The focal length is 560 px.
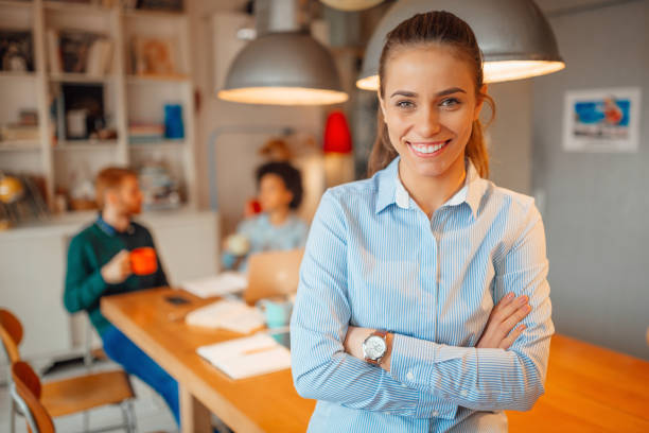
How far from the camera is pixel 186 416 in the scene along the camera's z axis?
1.85m

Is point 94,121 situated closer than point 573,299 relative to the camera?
No

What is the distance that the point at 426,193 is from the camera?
116 centimetres

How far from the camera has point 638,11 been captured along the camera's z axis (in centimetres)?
301

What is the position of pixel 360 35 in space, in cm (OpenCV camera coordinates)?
(31, -158, 487)

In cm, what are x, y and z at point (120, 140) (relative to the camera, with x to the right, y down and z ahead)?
(-150, -56, 411)

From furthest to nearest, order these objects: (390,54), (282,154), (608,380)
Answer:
(282,154), (608,380), (390,54)

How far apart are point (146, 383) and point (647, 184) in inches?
108

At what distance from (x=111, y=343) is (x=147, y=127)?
2.18 m

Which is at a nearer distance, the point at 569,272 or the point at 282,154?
the point at 569,272

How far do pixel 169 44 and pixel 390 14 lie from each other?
3212mm

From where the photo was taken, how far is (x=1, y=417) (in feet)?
9.57

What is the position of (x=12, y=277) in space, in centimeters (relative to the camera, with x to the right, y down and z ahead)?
(-195, 38, 349)

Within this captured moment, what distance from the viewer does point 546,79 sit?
346 centimetres

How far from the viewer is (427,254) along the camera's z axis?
1.10m

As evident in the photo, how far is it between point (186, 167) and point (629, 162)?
3138 mm

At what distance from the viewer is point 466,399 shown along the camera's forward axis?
103cm

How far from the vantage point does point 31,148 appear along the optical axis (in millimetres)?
3863

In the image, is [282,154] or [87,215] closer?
[87,215]

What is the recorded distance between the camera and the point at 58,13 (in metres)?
4.00

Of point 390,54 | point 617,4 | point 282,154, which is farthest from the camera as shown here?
point 282,154

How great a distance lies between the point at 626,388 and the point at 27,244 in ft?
11.1

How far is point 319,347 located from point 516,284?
413 millimetres
